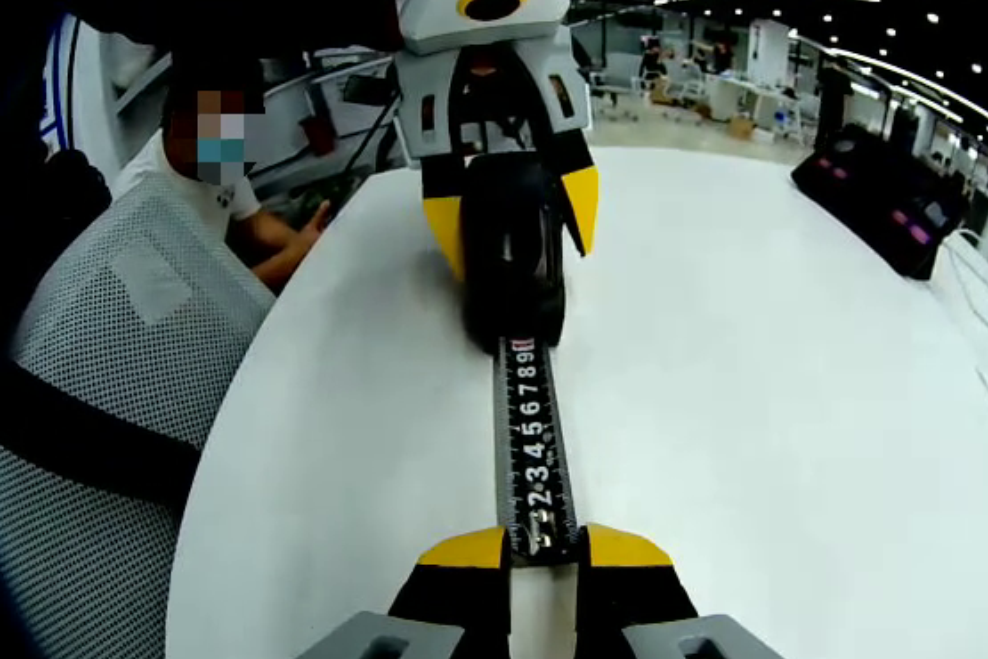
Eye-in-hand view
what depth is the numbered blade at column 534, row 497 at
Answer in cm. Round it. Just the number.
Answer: 12
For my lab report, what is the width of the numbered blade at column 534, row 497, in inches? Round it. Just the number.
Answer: 1
